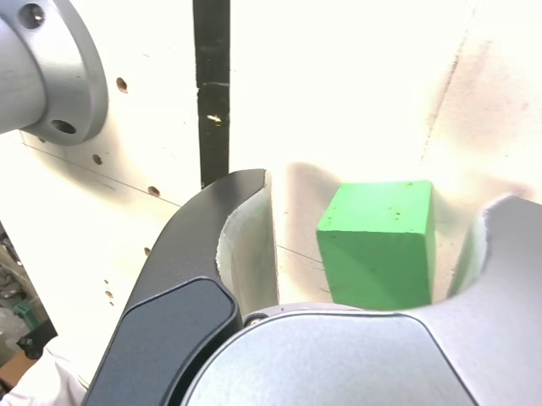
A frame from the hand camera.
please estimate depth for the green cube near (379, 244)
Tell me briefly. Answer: Its depth is about 12.1 centimeters.
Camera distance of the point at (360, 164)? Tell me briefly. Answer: Roughly 15.0 centimeters from the viewpoint.
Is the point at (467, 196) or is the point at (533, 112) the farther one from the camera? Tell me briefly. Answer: It would be the point at (467, 196).
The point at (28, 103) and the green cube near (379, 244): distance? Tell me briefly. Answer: approx 19.5 centimeters
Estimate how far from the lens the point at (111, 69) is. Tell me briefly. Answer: The depth is 18.6 centimeters.
